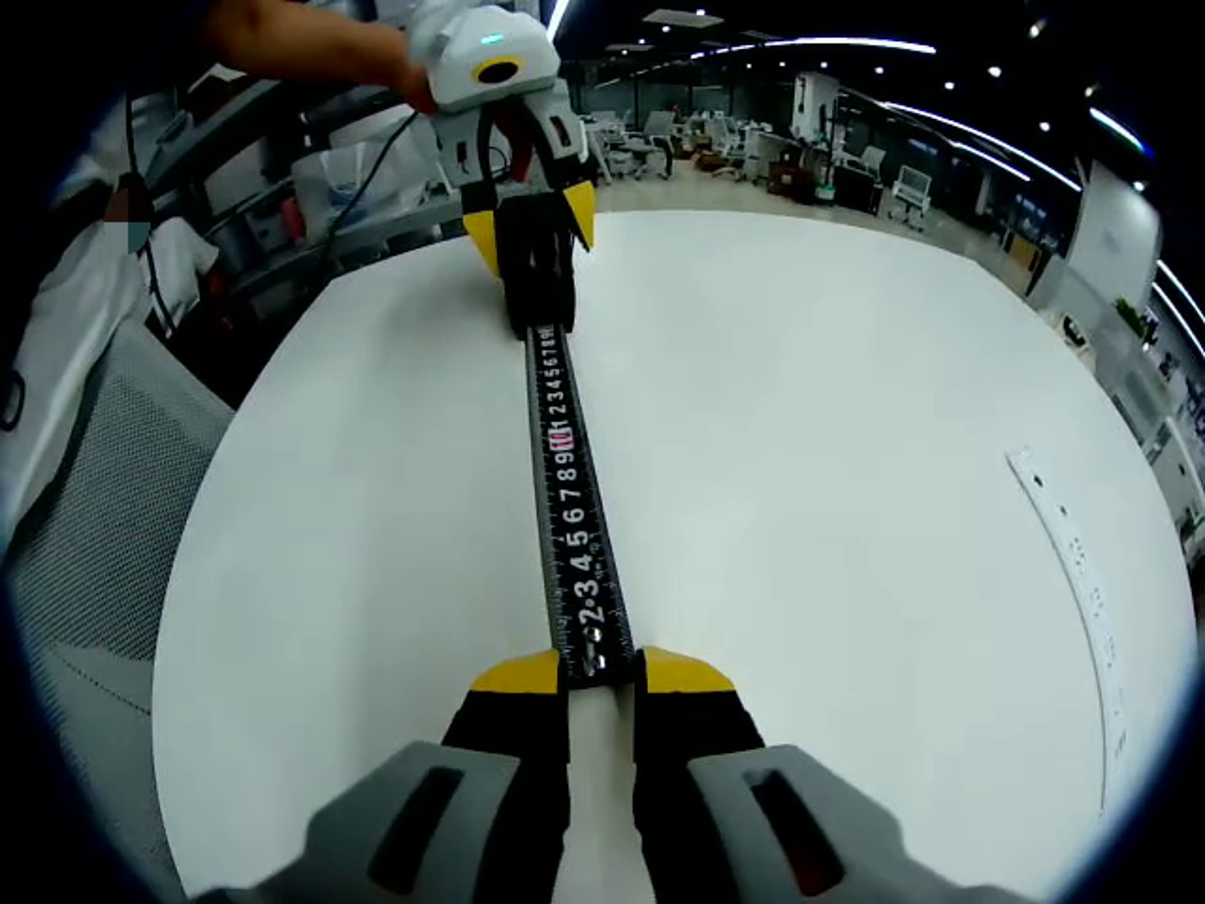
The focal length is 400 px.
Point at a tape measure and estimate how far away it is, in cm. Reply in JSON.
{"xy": [588, 616], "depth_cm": 12.3}
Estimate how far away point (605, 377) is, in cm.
22.0
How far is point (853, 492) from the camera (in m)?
0.17
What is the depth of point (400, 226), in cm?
73.5
